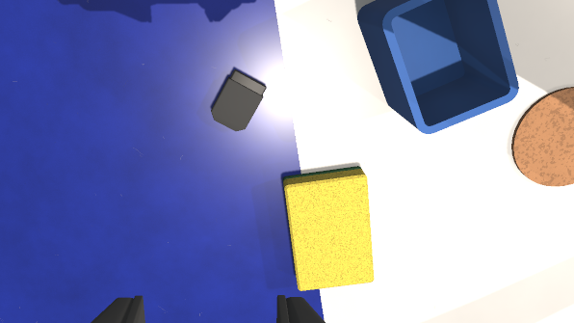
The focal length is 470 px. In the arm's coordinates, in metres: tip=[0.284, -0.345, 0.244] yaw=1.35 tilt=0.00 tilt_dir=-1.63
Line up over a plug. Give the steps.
Plug: at (238, 101)
Going straight down, the gripper lands at: (232, 100)
Error right in the image: about 0.005 m
Error up in the image: about -0.001 m
Image right, in the arm's axes = (cos(yaw), sin(yaw)) = (cos(1.35), sin(1.35)) = (0.219, 0.976)
Image up, in the arm's axes = (-sin(yaw), cos(yaw)) = (-0.976, 0.219)
Move = error right * image right + error up * image up = 0.005 * (0.219, 0.976) + (-0.001) * (-0.976, 0.219) = (0.002, 0.005) m
Goal = tip + move = (0.284, -0.345) + (0.002, 0.005) = (0.286, -0.340) m
Distance to move = sqrt(0.002^2 + 0.005^2) = 0.005 m
Already lined up (within 0.02 m)? 0.005 < 0.02, so yes
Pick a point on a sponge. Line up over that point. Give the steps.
Sponge: at (329, 228)
Going straight down, the gripper lands at: (232, 100)
Error right in the image: about 0.087 m
Error up in the image: about -0.116 m
Image right, in the arm's axes = (cos(yaw), sin(yaw)) = (cos(1.35), sin(1.35)) = (0.219, 0.976)
Image up, in the arm's axes = (-sin(yaw), cos(yaw)) = (-0.976, 0.219)
Move = error right * image right + error up * image up = 0.087 * (0.219, 0.976) + (-0.116) * (-0.976, 0.219) = (0.132, 0.060) m
Goal = tip + move = (0.284, -0.345) + (0.132, 0.060) = (0.416, -0.285) m
Distance to move = sqrt(0.132^2 + 0.060^2) = 0.145 m
Already lined up (within 0.02 m)? 0.145 >= 0.02, so no
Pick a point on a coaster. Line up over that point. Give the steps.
Coaster: at (553, 139)
Going straight down, the gripper lands at: (232, 100)
Error right in the image: about 0.284 m
Error up in the image: about -0.039 m
Image right, in the arm's axes = (cos(yaw), sin(yaw)) = (cos(1.35), sin(1.35)) = (0.219, 0.976)
Image up, in the arm's axes = (-sin(yaw), cos(yaw)) = (-0.976, 0.219)
Move = error right * image right + error up * image up = 0.284 * (0.219, 0.976) + (-0.039) * (-0.976, 0.219) = (0.100, 0.269) m
Goal = tip + move = (0.284, -0.345) + (0.100, 0.269) = (0.384, -0.076) m
Distance to move = sqrt(0.100^2 + 0.269^2) = 0.287 m
Already lined up (within 0.02 m)? 0.287 >= 0.02, so no
